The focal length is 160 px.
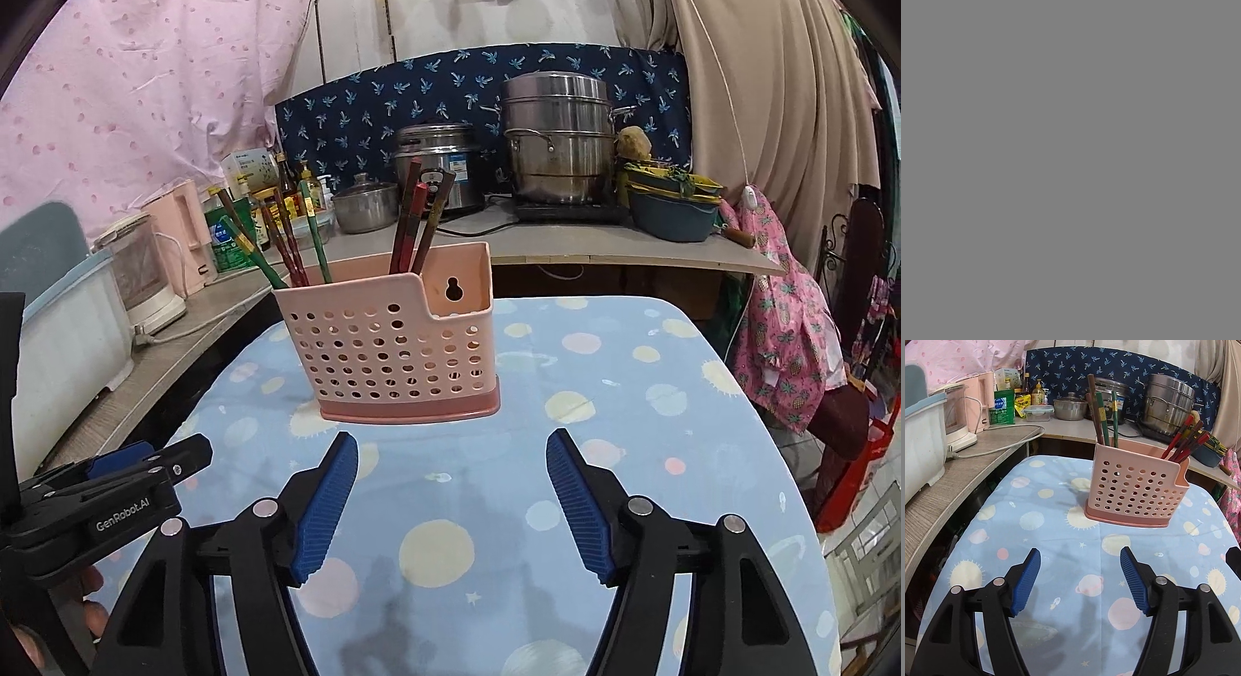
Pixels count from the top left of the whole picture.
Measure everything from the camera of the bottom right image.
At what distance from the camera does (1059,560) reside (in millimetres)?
236

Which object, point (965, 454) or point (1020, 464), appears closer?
point (965, 454)

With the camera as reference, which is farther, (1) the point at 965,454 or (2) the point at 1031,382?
(2) the point at 1031,382

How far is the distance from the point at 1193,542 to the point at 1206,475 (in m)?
0.491

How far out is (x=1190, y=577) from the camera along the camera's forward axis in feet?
0.686

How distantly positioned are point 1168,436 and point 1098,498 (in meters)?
0.691

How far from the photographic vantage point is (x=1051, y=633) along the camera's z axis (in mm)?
155

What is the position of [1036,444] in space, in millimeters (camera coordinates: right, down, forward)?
(-169, -296, 685)

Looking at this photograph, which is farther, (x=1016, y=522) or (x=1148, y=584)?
(x=1016, y=522)

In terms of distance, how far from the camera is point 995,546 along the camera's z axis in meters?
0.242

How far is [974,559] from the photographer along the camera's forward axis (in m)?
0.218

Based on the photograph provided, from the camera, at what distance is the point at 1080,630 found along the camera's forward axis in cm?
16.0

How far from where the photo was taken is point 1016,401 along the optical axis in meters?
0.731

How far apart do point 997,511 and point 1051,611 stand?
216 mm

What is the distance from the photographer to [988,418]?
52.2 cm

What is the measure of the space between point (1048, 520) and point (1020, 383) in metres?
1.127

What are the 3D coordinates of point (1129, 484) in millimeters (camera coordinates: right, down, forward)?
(91, -39, 241)
